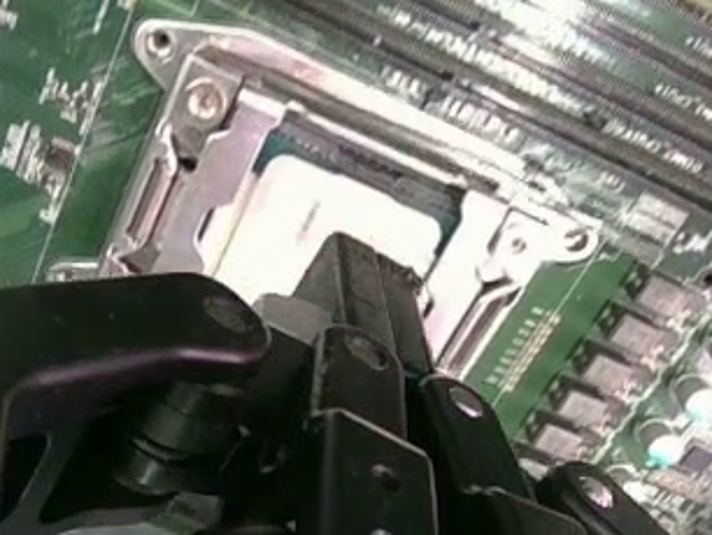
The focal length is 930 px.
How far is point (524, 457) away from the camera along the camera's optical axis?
0.726ft

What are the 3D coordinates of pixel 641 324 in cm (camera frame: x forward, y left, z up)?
(20.6, -6.2, -1.3)

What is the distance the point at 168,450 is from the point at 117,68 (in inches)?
3.95

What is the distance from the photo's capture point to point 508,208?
19.5cm

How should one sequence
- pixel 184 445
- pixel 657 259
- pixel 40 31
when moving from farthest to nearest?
pixel 657 259 > pixel 40 31 > pixel 184 445

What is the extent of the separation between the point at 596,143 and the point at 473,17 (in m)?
0.036

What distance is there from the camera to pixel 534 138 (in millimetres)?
192

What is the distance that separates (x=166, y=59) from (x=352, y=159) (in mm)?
42

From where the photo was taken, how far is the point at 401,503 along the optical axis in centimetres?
9.2

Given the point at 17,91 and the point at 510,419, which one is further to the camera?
the point at 510,419

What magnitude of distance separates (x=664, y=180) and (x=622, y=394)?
0.177 ft

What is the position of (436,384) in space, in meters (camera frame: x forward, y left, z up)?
(0.135, -0.012, -0.017)

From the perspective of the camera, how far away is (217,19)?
0.591 feet

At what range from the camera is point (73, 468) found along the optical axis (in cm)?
10.5

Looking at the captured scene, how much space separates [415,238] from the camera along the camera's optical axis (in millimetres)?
193

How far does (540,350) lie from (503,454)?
9.5 cm

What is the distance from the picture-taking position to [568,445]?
0.219 metres

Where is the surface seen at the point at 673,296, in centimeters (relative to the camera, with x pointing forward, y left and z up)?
(20.3, -6.8, -0.7)

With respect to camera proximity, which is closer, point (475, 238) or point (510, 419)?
point (475, 238)

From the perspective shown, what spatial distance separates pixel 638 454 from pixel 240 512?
146 millimetres

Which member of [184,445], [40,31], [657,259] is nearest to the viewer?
[184,445]

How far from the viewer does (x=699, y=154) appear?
0.193 metres

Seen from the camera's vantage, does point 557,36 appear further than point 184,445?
Yes
